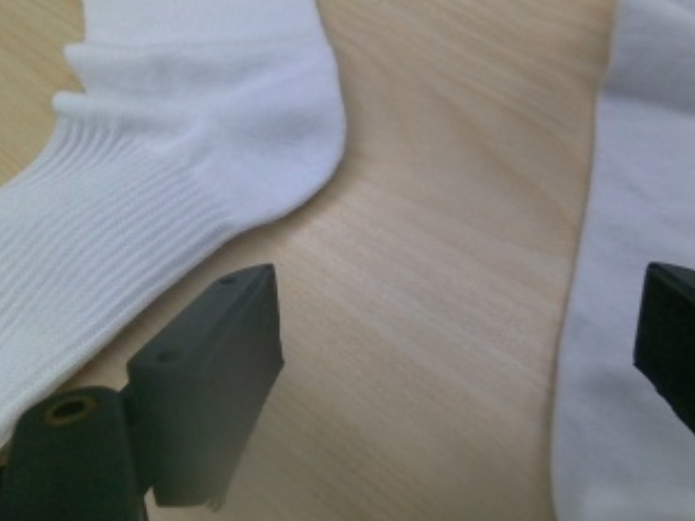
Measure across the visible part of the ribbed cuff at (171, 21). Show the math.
Actual size ≈ 8.6 cm
Edges: (85, 21), (318, 21)
Apparent size = 318 - 85 = 233 px
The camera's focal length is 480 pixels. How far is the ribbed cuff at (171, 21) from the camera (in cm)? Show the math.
Distance from the camera = focal length × actual size / apparent size = 480 × 8.6 / 233 = 17.7 cm
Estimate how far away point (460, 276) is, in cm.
13.4
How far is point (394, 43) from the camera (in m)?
0.161
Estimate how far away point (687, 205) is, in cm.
13.6
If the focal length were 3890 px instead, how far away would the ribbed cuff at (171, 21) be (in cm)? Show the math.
Distance from the camera = focal length × actual size / apparent size = 3890 × 8.6 / 233 = 143.6 cm
